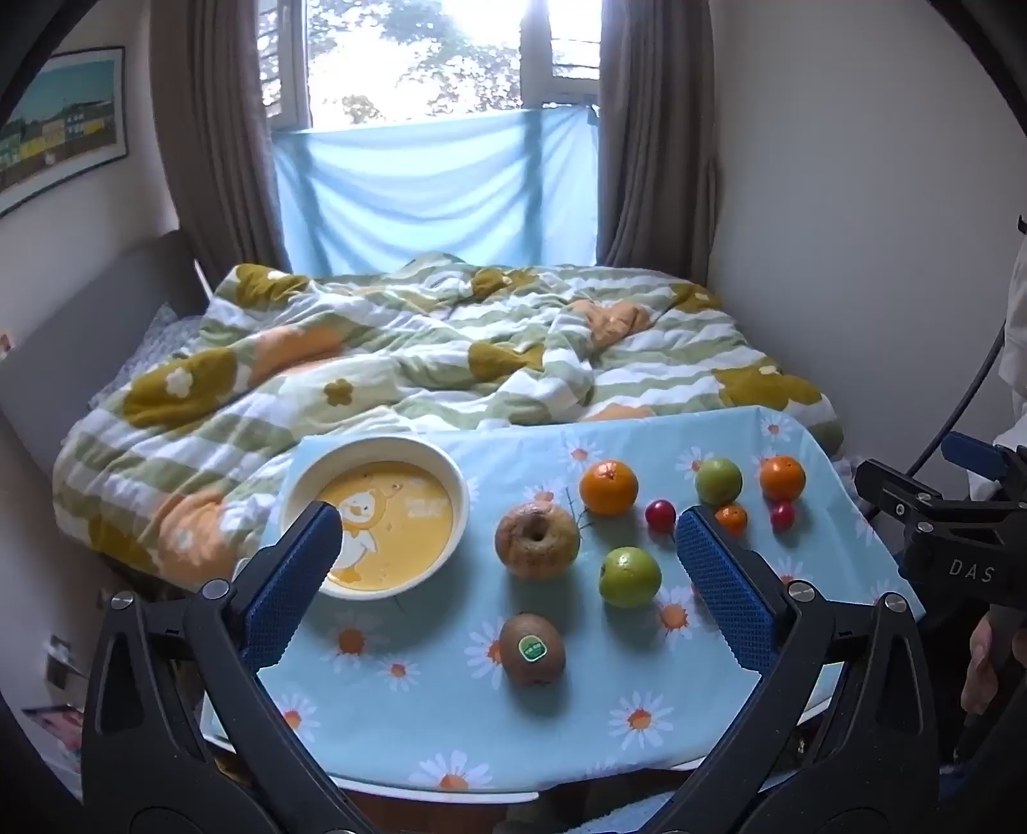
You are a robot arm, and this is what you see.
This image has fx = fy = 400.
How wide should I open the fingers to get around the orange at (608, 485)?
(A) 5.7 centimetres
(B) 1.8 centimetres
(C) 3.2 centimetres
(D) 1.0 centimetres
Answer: (A)
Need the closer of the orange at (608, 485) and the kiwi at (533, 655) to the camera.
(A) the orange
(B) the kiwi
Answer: (B)
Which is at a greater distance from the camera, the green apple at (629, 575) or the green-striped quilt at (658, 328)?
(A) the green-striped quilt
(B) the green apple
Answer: (A)
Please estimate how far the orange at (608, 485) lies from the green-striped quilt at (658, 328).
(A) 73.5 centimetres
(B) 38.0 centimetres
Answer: (A)
